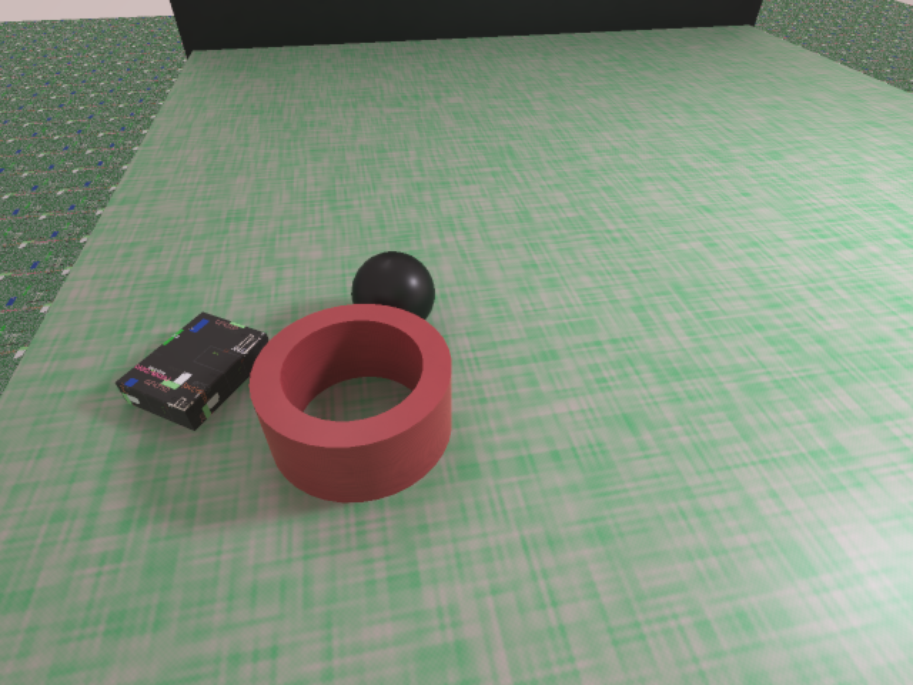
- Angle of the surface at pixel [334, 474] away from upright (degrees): 0
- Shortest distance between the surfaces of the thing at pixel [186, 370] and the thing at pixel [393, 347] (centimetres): 3
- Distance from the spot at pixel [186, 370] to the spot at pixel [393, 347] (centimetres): 13
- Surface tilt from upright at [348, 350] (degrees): 0
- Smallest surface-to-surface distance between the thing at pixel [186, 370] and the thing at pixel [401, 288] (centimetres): 6
